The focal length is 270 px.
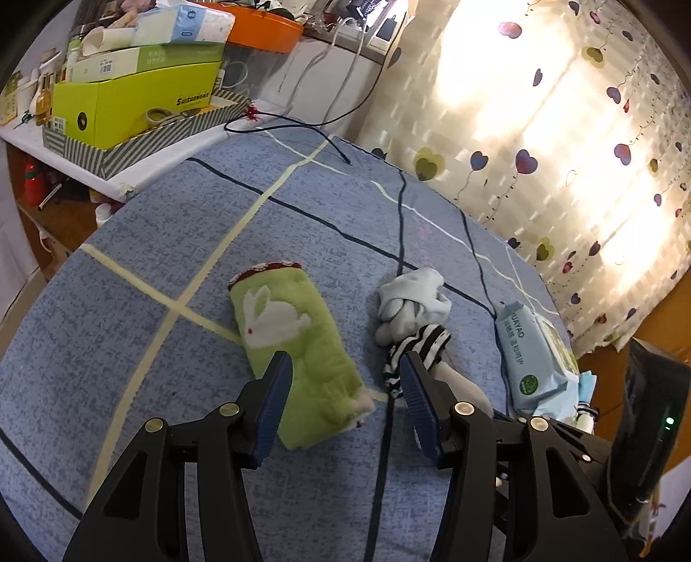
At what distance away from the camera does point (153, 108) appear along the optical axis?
0.227 meters

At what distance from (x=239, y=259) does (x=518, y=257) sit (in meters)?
0.659

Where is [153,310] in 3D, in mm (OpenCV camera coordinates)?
(-123, 13, 140)

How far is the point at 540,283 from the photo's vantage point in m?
0.554

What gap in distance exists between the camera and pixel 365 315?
8.75 inches

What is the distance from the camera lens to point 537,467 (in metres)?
0.044

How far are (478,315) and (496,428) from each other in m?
0.268

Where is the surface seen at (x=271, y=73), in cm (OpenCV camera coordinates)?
(-17.4, -52.3, 46.6)

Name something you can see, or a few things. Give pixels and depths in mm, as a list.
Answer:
- green rabbit towel [294,346]: 144 mm

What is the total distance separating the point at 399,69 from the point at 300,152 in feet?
0.873

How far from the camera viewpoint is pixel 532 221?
0.571 metres

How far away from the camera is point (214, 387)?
0.135m

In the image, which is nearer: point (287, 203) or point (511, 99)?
point (287, 203)

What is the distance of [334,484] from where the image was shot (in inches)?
5.07

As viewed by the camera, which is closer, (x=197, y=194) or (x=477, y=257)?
(x=197, y=194)

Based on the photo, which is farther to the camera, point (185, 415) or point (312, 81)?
point (312, 81)

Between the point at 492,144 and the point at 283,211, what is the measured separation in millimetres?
510

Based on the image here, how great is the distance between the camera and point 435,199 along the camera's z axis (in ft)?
1.628
